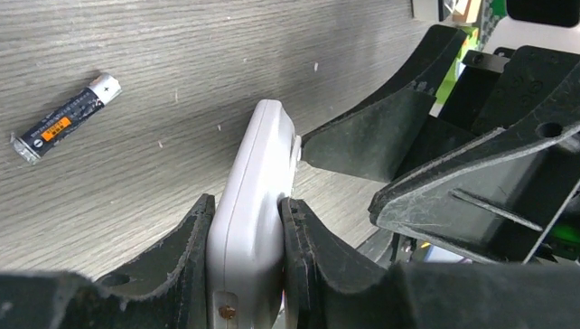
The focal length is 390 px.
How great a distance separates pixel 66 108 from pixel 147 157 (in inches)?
1.82

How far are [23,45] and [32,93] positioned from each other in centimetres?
1.6

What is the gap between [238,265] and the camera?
0.100m

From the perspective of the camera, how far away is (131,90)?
0.155m

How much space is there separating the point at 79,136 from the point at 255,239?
0.088m

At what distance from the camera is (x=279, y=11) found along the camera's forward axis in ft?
0.670

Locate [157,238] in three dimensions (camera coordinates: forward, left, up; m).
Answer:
(0.191, 0.066, -0.037)

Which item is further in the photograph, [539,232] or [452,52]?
[452,52]

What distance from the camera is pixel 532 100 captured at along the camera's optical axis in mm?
199

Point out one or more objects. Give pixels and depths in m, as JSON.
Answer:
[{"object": "grey wood-grain worktop", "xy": [149, 12], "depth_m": 0.150}, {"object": "remote control", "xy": [261, 156], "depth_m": 0.135}]

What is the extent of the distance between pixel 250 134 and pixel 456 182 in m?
0.087

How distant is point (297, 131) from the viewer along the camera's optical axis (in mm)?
251

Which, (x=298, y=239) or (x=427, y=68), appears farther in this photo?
(x=427, y=68)

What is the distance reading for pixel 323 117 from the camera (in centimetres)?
26.9

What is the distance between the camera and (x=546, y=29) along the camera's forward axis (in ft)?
0.715

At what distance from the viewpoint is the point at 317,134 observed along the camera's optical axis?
0.207 meters

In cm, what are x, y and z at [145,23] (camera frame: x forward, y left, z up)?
(15.0, 5.8, 5.6)

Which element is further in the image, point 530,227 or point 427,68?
point 427,68
